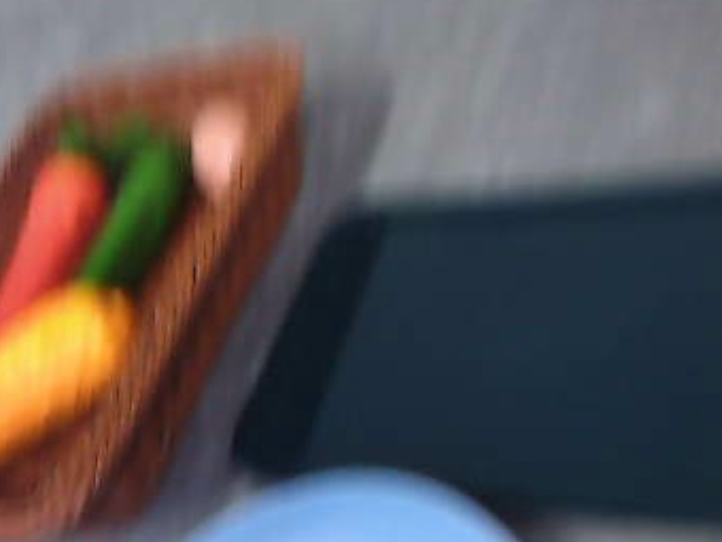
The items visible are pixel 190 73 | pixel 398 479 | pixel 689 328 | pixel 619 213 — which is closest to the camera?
pixel 689 328

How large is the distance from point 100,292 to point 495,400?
22.2 centimetres

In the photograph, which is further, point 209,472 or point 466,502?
point 209,472

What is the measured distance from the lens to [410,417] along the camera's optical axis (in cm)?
39.0

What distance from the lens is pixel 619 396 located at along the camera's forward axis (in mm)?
346

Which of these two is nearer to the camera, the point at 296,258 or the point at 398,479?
the point at 398,479

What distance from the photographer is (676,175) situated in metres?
0.407

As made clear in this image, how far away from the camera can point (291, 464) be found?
0.407 metres

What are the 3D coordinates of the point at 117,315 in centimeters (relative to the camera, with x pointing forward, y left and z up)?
(46.5, 11.2, -2.2)

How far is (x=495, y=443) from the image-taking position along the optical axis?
0.361 meters

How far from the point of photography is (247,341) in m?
0.477

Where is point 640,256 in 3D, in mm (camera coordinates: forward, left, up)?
(384, -114, 7)

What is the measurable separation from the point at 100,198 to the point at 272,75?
123 mm

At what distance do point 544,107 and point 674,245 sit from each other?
5.05 inches

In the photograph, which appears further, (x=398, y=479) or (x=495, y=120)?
(x=495, y=120)

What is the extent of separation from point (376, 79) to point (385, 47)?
2.8 cm

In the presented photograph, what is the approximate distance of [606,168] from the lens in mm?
430

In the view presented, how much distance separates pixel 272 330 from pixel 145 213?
102 millimetres

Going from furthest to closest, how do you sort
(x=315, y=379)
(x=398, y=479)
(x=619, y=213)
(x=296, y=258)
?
(x=296, y=258) > (x=315, y=379) > (x=619, y=213) > (x=398, y=479)

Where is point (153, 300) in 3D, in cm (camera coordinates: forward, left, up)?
(51.1, 10.5, -1.6)

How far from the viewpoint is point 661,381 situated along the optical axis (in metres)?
0.341

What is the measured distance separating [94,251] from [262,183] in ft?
0.326

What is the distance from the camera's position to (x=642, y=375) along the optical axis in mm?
348
